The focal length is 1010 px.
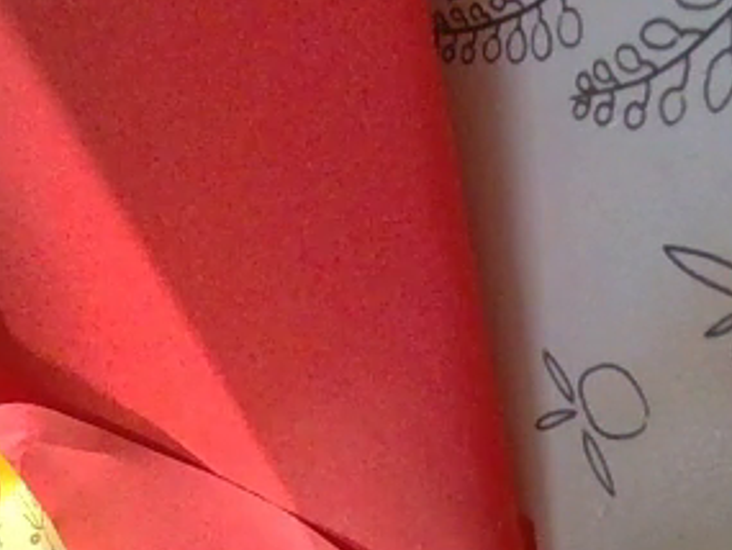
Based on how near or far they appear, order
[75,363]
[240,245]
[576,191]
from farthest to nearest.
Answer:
[75,363] → [240,245] → [576,191]

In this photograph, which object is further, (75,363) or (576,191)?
(75,363)

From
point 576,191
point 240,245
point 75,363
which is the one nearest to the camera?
point 576,191

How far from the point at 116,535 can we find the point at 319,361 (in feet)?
0.18

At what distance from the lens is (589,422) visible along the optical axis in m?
0.07

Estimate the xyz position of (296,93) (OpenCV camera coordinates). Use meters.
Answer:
(-0.006, -0.015, 0.087)

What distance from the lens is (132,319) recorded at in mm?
115

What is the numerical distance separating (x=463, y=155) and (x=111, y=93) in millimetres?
46

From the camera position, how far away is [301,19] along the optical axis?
8.4cm

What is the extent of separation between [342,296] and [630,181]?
0.098 ft

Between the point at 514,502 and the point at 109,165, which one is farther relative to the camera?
the point at 109,165

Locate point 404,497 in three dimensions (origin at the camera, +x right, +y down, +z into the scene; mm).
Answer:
(3, 20, 87)

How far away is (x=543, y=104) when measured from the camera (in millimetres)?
71

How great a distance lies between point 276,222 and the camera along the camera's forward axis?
92 millimetres

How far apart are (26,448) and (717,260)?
110 millimetres

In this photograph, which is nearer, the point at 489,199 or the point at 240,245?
the point at 489,199

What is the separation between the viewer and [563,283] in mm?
72

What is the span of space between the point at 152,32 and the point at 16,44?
0.090 ft

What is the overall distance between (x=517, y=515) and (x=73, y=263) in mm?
67

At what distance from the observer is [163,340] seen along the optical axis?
111 mm

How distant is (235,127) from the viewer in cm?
9.4

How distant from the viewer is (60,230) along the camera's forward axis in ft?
0.40

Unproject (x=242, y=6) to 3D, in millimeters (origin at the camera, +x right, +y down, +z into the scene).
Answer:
(-10, -22, 89)
